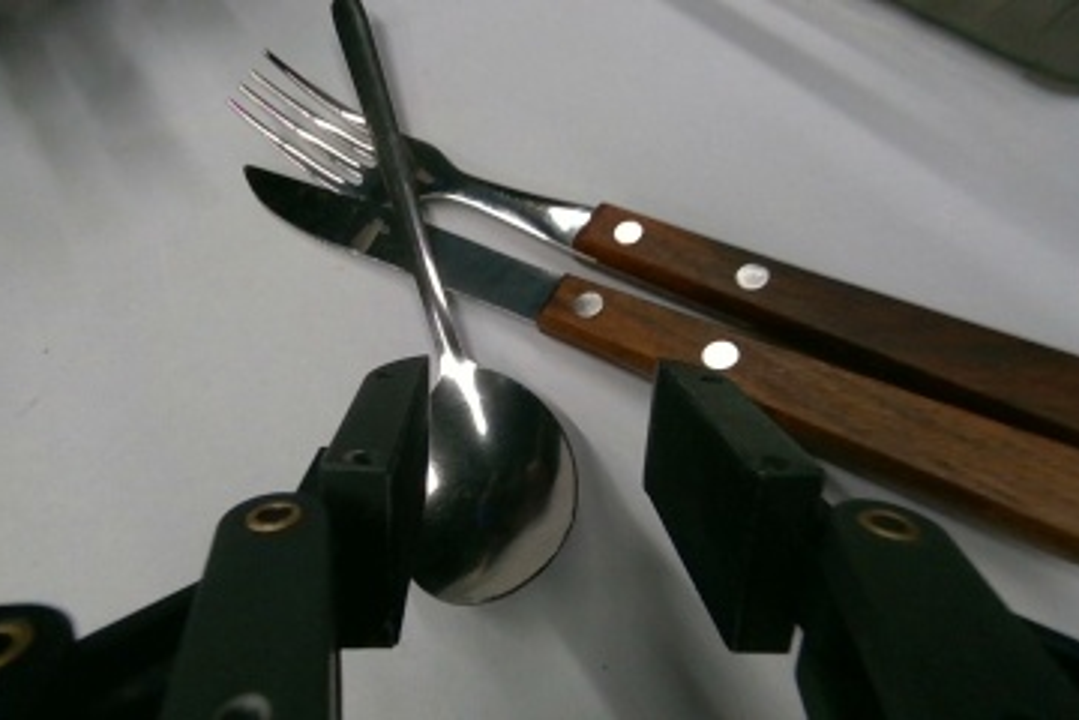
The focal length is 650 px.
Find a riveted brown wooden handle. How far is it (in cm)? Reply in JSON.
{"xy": [1008, 379], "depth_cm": 10.5}
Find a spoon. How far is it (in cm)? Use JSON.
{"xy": [502, 502], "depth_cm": 10.2}
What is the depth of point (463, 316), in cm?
14.8
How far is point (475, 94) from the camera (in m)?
0.181
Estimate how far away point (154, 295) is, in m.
0.176
